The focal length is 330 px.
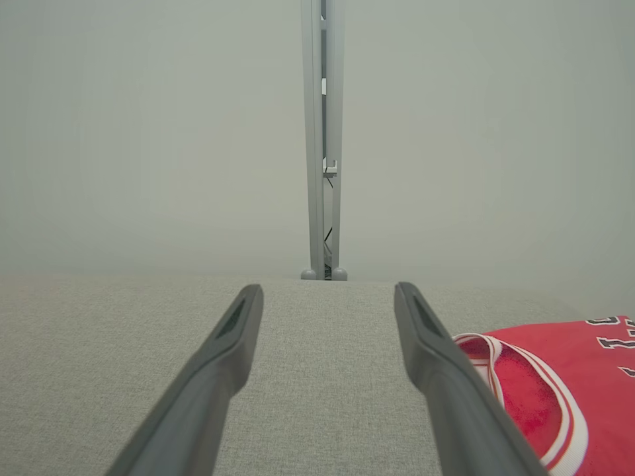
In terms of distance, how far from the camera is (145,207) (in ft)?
2.537

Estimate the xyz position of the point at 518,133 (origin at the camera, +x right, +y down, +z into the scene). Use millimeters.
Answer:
(410, -214, 653)

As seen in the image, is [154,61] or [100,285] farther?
[154,61]

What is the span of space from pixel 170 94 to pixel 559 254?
93.2 cm

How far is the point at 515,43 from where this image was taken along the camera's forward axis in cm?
59.7

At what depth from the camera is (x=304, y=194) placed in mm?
745

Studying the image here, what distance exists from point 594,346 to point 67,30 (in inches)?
38.49

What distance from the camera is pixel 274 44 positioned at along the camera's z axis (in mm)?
640

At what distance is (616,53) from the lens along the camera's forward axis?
57.8 centimetres

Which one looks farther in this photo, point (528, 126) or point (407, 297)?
point (528, 126)

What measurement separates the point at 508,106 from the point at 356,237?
41.7 centimetres

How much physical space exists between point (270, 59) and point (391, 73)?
0.244 metres

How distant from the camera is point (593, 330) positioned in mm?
291

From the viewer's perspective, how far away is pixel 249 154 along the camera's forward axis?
71.9cm

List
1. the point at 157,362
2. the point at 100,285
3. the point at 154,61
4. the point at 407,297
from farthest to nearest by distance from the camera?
the point at 154,61, the point at 100,285, the point at 157,362, the point at 407,297

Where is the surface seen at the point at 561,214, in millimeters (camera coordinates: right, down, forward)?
(537, -51, 702)

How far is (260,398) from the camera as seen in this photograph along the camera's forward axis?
293mm

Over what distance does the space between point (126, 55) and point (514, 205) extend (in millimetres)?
879

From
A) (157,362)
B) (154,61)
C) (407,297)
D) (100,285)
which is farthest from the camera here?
(154,61)

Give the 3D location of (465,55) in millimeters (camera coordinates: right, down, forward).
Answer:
(284, -352, 616)

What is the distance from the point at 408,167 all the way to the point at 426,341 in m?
0.674

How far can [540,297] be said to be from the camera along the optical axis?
477 mm

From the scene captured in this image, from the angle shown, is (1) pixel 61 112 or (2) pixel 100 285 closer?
(2) pixel 100 285
